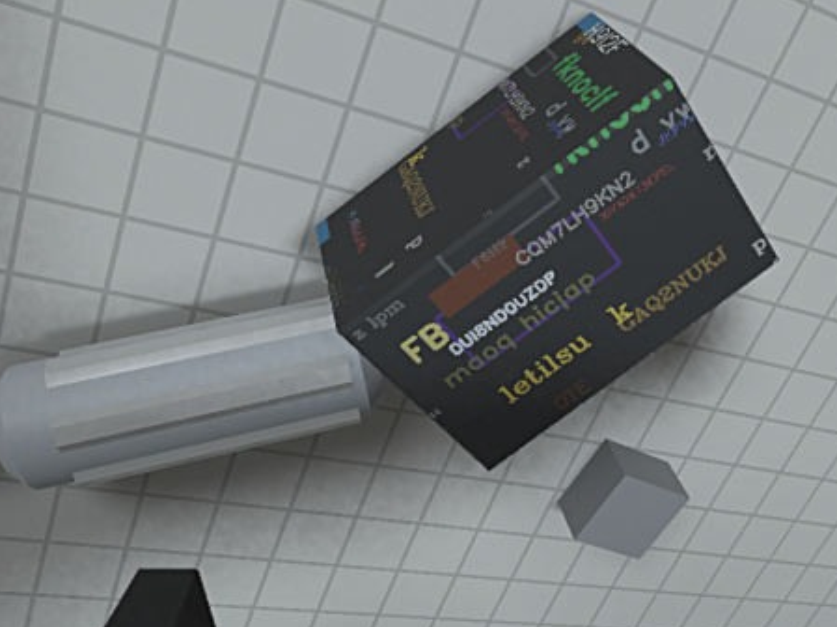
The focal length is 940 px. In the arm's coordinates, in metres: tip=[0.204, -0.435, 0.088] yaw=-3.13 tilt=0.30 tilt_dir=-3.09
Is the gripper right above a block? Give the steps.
Block: pixel (621, 501)
Going straight down, the gripper lands at: (537, 415)
Offset right in the picture ≈ 0.025 m
Offset up in the picture ≈ -0.049 m
Picture right, in the arm's axes = (cos(yaw), sin(yaw)) = (cos(-3.13), sin(-3.13)) = (-1.000, -0.012)
Picture up, in the arm's axes = (-sin(yaw), cos(yaw)) = (0.012, -1.000)
Move = offset right × picture right + offset up × picture up = 0.025 × (-1.000, -0.012) + (-0.049) × (0.012, -1.000) = (-0.026, 0.049) m
New position = tip + move = (0.204, -0.435) + (-0.026, 0.049) = (0.178, -0.386) m
Length of the move = √((-0.026)² + 0.049²) = 0.055 m
Lined up (within 0.02 m)? 0.055 ≥ 0.02, so no
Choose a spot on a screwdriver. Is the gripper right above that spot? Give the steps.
Screwdriver: pixel (148, 402)
Going straight down, the gripper lands at: (537, 415)
Offset right in the picture ≈ -0.061 m
Offset up in the picture ≈ 0.005 m
Picture right, in the arm's axes = (cos(yaw), sin(yaw)) = (cos(-3.13), sin(-3.13)) = (-1.000, -0.012)
Picture up, in the arm's axes = (-sin(yaw), cos(yaw)) = (0.012, -1.000)
Move = offset right × picture right + offset up × picture up = -0.061 × (-1.000, -0.012) + 0.005 × (0.012, -1.000) = (0.061, -0.004) m
New position = tip + move = (0.204, -0.435) + (0.061, -0.004) = (0.265, -0.439) m
Length of the move = √(0.061² + (-0.004)²) = 0.061 m
Lined up (within 0.02 m)? 0.061 ≥ 0.02, so no
